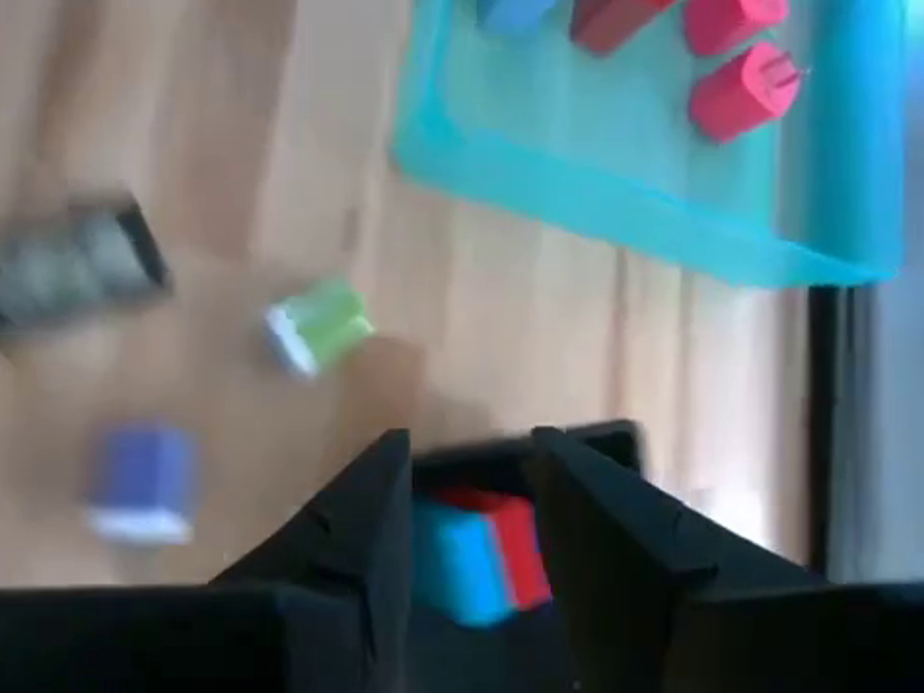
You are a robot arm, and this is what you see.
Which way, left or right, should the light-blue block at pixel 460,577 be dragged across the image to reach the red plug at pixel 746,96?

right

From where the camera sits, is the red plug closer or farther than the light-blue block at pixel 460,577?

farther

In the image, does the light-blue block at pixel 460,577 appear up or down from the red plug?

down

